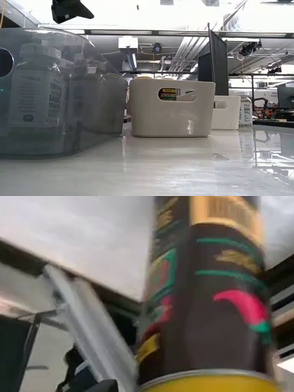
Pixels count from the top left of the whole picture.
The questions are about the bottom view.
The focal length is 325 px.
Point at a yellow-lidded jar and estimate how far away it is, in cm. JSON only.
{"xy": [203, 306], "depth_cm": 9.9}
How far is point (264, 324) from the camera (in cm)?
10.4
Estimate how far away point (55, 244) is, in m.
0.181
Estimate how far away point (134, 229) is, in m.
0.172
